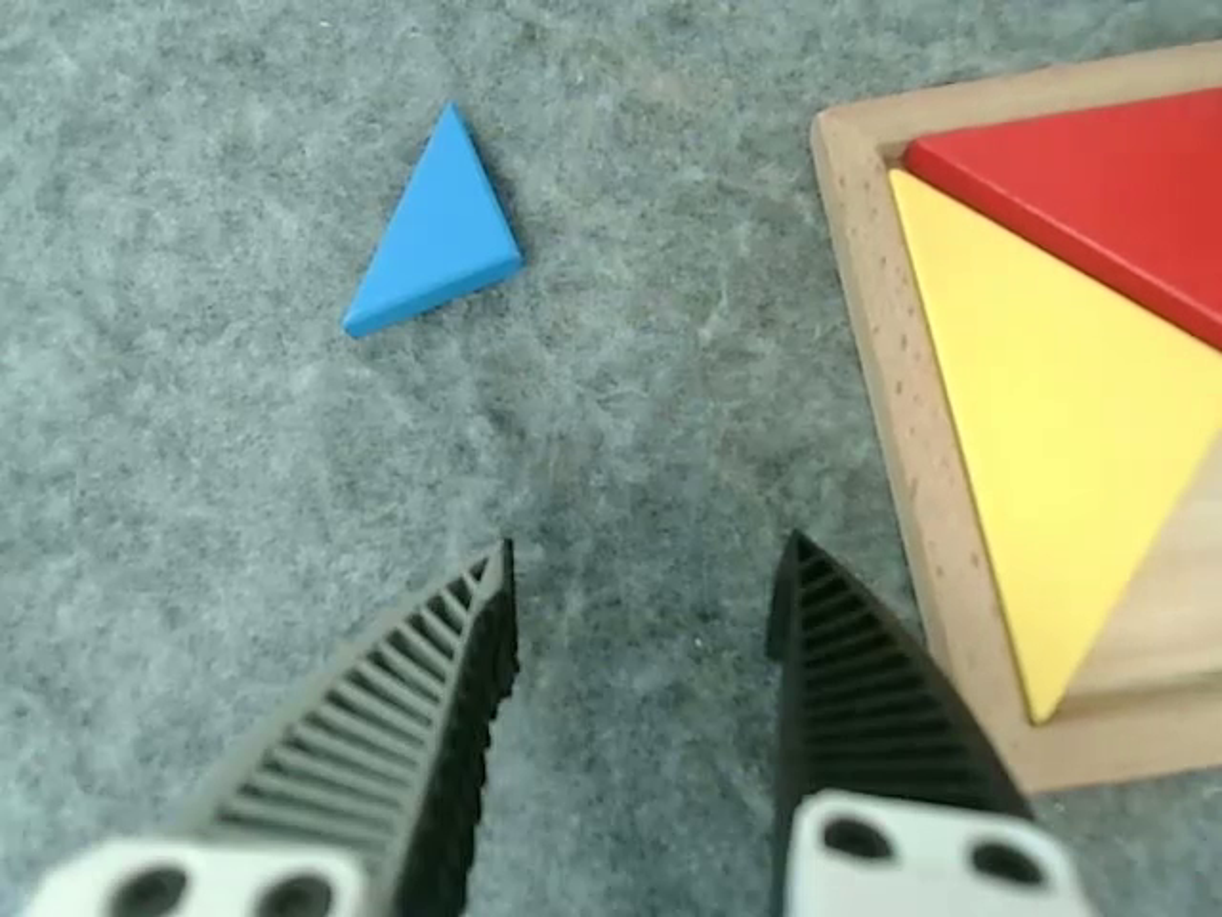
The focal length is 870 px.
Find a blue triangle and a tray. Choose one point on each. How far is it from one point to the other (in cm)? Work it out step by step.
Blue triangle: pixel (436, 230), depth ~ 15.3 cm
Tray: pixel (869, 285), depth ~ 14.5 cm
Gap across the image ~ 7.4 cm
Depth gap = 15.3 - 14.5 = 0.8 cm
Distance = sqrt(gap across the image**2 + depth gap**2) = sqrt(7.4**2 + 0.8**2) = 7.4 cm
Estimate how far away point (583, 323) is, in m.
0.152
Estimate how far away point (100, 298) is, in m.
0.160
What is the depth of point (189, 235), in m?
0.161
